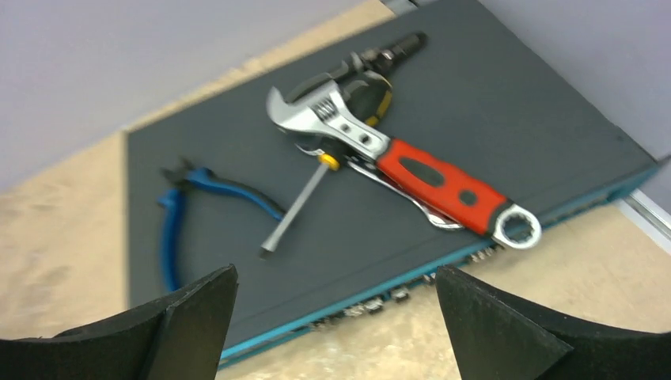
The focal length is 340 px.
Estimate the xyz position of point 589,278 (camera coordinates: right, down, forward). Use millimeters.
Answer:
(198, 67, 271)

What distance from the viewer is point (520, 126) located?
0.299 meters

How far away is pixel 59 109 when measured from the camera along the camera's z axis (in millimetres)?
429

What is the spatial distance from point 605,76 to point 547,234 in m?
0.152

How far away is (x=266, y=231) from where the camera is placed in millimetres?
299

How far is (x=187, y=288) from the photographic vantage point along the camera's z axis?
0.362 ft

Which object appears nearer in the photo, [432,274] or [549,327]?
[549,327]

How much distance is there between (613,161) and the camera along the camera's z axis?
0.267 metres

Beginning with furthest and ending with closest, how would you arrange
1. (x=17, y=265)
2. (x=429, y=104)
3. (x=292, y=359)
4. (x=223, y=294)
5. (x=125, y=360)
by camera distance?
(x=17, y=265), (x=429, y=104), (x=292, y=359), (x=223, y=294), (x=125, y=360)

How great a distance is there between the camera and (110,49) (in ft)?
1.333

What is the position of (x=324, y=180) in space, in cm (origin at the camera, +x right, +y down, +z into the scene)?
(-1.5, -1.2, 31.2)

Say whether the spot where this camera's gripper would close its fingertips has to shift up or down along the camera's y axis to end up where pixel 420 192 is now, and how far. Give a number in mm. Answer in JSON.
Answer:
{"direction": "up", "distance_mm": 37}

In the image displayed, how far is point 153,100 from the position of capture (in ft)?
1.549

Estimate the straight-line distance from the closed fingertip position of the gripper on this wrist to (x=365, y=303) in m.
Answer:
0.133

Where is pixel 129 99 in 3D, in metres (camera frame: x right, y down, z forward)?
(-0.286, -0.127, 0.458)

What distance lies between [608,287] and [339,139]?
0.801 ft

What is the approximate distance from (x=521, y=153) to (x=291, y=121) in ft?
0.654

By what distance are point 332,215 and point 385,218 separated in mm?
45

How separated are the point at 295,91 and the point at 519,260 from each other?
0.256 meters

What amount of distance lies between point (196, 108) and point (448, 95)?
278 mm

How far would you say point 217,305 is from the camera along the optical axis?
4.76 inches

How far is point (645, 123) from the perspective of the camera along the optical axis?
288mm

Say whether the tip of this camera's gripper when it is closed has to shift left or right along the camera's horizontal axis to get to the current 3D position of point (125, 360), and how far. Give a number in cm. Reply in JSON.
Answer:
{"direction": "left", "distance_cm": 4.2}

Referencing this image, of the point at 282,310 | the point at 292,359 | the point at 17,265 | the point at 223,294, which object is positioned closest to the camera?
the point at 223,294

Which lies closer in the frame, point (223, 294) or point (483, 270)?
point (223, 294)

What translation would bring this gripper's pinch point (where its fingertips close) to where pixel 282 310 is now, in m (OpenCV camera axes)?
(-0.043, 0.054, 0.117)
